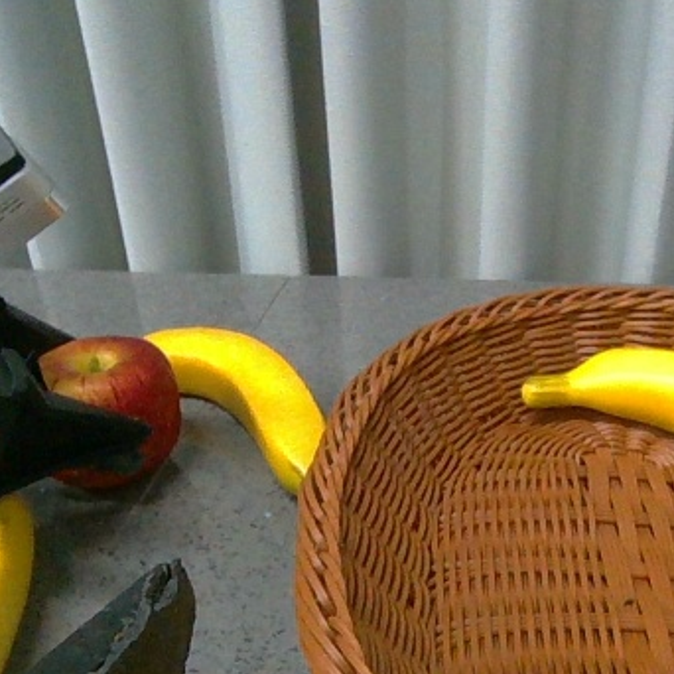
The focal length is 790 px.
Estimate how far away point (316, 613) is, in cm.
22.0
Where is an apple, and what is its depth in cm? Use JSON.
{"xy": [117, 373], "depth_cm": 35.8}
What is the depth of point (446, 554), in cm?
32.5
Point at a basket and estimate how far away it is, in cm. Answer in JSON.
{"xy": [542, 669], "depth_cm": 27.4}
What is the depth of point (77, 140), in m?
0.620
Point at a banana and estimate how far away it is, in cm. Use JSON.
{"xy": [221, 367], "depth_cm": 42.3}
